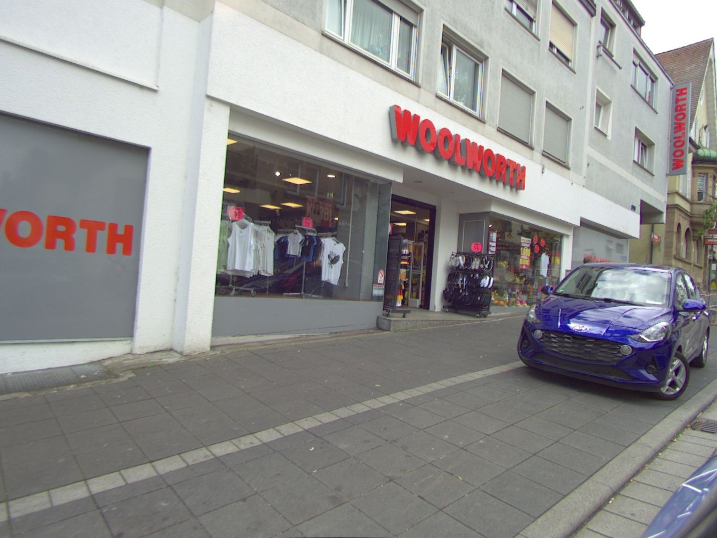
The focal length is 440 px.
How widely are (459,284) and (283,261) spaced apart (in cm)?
514

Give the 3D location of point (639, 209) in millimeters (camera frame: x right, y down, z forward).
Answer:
(10995, -2243, 17962)

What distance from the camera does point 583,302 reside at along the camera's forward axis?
219 inches

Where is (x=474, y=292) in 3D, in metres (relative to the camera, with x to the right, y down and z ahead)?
(2.81, 0.55, 10.94)

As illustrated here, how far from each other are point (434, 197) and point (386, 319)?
4144 millimetres

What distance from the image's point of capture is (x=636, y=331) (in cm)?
500

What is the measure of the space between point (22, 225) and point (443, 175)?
7319 mm

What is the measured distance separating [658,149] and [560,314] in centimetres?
1828

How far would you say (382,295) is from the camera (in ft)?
28.9

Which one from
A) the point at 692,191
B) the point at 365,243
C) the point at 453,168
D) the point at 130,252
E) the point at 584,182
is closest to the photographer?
the point at 130,252

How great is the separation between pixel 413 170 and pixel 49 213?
634 cm

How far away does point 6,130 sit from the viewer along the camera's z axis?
4.70 metres

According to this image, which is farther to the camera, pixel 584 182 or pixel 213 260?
pixel 584 182

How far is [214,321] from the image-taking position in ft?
20.5

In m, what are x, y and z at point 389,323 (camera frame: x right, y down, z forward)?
(0.57, 0.98, 8.37)

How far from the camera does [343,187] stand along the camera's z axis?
922cm

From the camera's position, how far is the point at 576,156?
542 inches

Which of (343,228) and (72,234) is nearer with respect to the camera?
(72,234)

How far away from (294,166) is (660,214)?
735 inches

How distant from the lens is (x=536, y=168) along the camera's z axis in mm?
12071

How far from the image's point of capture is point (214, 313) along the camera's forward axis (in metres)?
6.29

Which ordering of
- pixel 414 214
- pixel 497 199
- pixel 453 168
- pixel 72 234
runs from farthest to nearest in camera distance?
pixel 414 214 > pixel 497 199 > pixel 453 168 > pixel 72 234

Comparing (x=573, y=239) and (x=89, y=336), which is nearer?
(x=89, y=336)
